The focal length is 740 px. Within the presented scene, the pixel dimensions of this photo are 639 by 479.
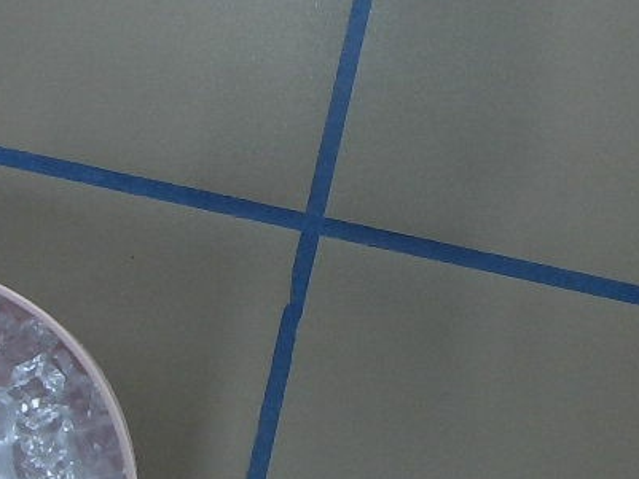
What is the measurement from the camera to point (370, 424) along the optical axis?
15.30 inches

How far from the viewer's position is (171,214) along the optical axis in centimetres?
39.0

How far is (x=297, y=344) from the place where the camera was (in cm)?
38.9

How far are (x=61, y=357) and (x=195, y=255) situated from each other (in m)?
0.09

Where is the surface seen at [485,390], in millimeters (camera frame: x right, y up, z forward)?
(85, -78, 393)

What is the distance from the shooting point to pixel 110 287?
38.6 centimetres

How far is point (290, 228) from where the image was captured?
1.291ft

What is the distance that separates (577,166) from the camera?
0.40 m

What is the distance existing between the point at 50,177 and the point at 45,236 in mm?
32

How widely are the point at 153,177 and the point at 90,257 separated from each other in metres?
0.06

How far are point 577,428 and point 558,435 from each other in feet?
0.03

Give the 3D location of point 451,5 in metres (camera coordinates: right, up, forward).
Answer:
(0.072, 0.129, 0.407)

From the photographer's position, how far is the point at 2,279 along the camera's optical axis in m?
0.38

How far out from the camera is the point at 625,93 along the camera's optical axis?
40.8cm

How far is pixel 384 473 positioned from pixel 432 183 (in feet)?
0.50

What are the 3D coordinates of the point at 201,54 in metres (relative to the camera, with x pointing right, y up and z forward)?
(-0.065, 0.102, 0.398)

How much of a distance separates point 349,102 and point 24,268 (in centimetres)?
19.6

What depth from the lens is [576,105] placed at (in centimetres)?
40.7
